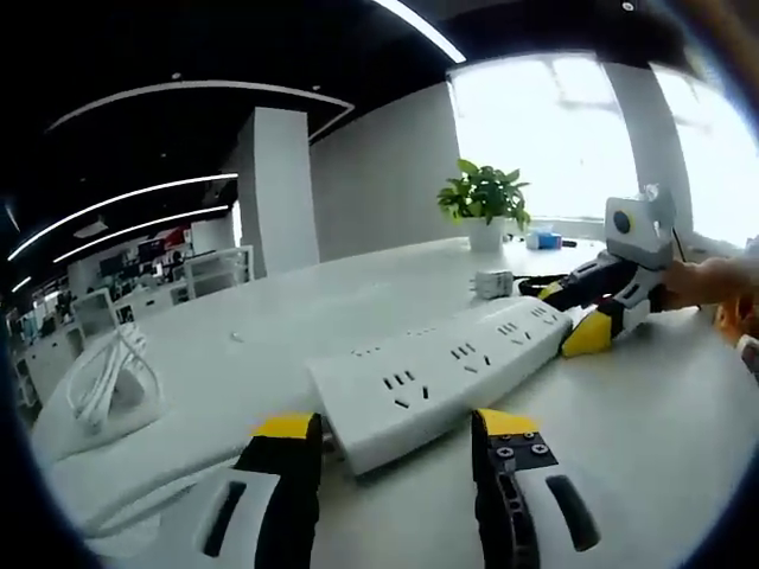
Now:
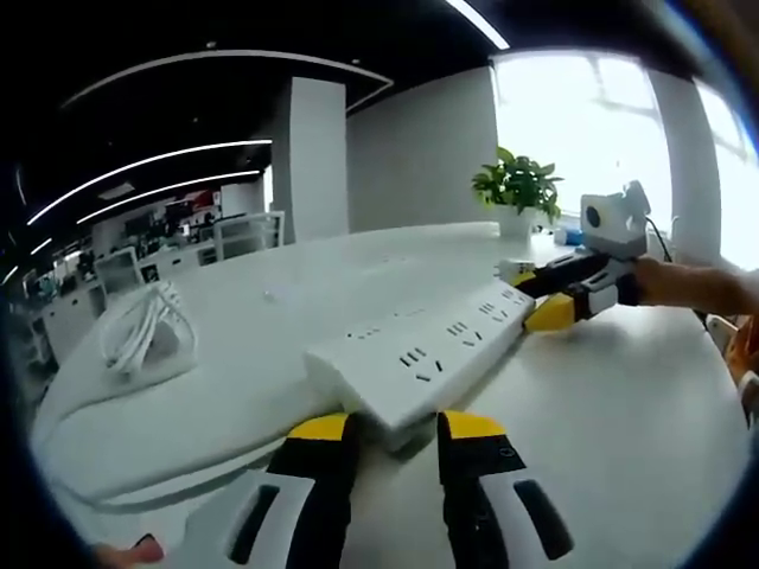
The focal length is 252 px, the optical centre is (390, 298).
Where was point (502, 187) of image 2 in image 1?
[468, 200]
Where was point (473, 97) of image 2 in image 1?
[433, 114]
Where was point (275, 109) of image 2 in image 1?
[240, 142]
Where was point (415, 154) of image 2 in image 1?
[379, 177]
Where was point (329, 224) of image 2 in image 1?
[299, 256]
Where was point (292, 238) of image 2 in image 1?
[263, 273]
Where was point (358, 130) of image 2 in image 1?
[321, 158]
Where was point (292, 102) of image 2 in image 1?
[255, 133]
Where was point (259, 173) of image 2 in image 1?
[227, 208]
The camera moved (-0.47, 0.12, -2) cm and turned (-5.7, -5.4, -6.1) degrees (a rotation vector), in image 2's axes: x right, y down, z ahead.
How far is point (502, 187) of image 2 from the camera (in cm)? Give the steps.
In image 1: (468, 200)
Lens distortion: too large to triangulate
Depth by eye ~ 82.4 cm
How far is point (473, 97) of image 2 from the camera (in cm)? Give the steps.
In image 1: (433, 114)
Lens distortion: too large to triangulate
Depth by eye ~ 176.4 cm
